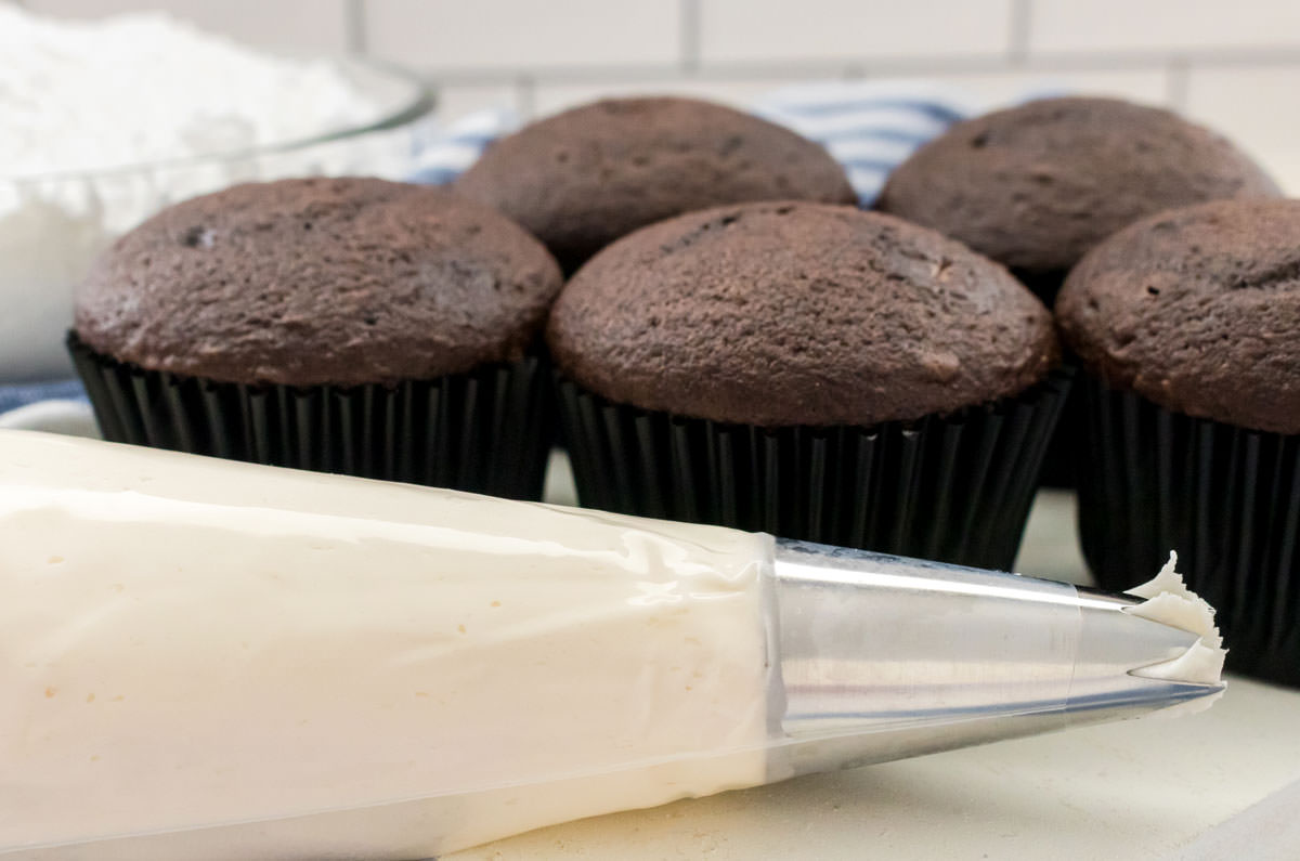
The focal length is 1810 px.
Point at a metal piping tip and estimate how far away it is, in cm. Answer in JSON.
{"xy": [951, 657], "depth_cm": 19.5}
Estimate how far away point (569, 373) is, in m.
0.249
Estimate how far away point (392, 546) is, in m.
0.197
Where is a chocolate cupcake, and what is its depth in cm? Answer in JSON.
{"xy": [808, 381], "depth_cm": 22.8}
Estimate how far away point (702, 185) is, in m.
0.294
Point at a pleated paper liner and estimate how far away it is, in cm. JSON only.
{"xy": [827, 473], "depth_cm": 23.4}
